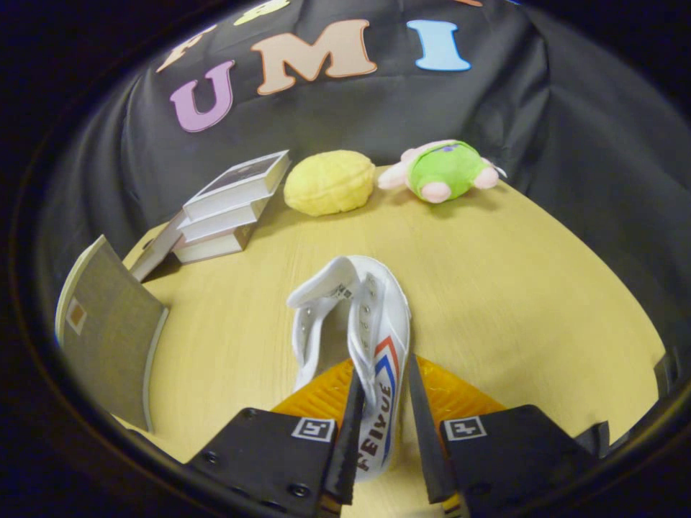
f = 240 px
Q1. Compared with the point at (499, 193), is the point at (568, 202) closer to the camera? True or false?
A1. false

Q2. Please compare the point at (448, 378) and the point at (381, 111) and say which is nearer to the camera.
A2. Of the point at (448, 378) and the point at (381, 111), the shallower in depth is the point at (448, 378).

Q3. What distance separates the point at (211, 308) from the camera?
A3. Relative to the camera, the point at (211, 308) sits at a depth of 29.4 cm.

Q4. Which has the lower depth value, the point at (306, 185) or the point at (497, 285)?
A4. Of the point at (497, 285) and the point at (306, 185), the one nearer the lens is the point at (497, 285).

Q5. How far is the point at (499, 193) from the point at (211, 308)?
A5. The straight-line distance between the point at (499, 193) and the point at (211, 308) is 54.0 cm.

